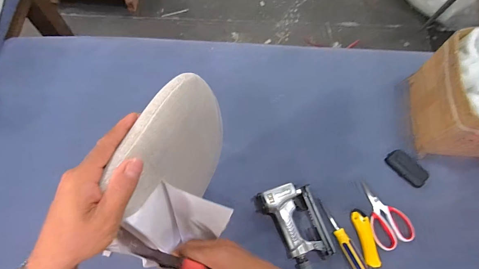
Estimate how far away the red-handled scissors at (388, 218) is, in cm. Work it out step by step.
Edge pixels: (362, 182), (390, 250)
Real size across the line of sight ≈ 18.4 cm
Size in the image = √((390 - 362)² + (250 - 182)²) = 74 px
Focal length ≈ 280 px
Depth = focal length × real size / size in the image = 280 × 18.4 / 74 = 69.6 cm
